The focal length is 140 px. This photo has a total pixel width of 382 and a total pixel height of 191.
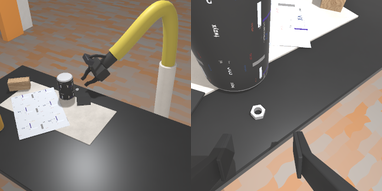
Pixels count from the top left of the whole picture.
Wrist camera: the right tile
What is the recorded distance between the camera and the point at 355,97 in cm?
98.5

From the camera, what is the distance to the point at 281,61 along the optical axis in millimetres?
192

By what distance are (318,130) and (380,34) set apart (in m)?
0.647

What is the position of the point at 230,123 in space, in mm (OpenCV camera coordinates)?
(-55, 27, 139)

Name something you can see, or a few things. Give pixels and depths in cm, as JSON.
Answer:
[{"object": "nut", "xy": [256, 108], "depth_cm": 14.8}, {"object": "can", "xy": [225, 30], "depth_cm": 9.2}]

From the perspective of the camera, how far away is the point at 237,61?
4.58 inches

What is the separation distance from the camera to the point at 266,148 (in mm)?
132

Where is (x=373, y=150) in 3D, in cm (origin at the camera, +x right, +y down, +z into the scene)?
(47.1, 29.9, 81.2)

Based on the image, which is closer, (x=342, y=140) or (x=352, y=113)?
(x=342, y=140)

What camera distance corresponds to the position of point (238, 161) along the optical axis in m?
0.123

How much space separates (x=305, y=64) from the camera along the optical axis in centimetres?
19.5

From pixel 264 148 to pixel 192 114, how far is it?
0.260 ft

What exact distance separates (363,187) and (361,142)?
22.1 cm

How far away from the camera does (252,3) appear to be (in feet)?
0.288

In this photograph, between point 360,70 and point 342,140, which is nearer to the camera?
point 360,70

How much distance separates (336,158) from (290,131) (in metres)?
0.727

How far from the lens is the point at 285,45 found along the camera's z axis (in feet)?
0.673

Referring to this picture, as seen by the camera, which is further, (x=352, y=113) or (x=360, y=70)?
(x=352, y=113)
